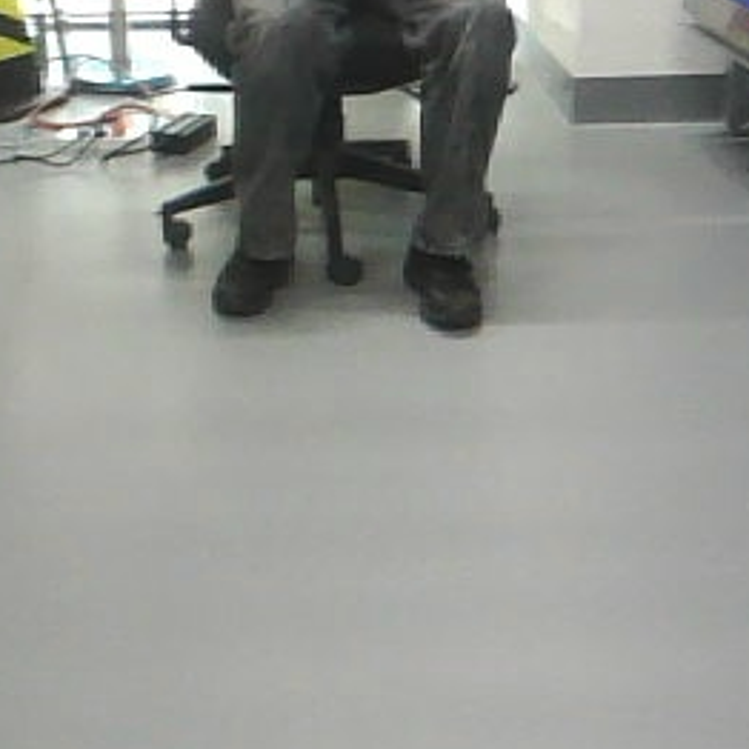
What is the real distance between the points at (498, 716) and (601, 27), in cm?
221.8
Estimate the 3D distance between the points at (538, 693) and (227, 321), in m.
1.090
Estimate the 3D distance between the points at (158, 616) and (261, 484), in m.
0.345
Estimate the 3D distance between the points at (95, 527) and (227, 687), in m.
0.385
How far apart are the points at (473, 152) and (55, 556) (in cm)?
98.4
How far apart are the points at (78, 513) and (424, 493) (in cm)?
45.3
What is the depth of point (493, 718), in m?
1.429
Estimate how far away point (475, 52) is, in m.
2.272
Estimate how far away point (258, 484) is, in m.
1.923
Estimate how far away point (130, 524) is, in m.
1.807
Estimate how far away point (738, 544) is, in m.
1.714
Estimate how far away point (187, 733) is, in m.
1.437
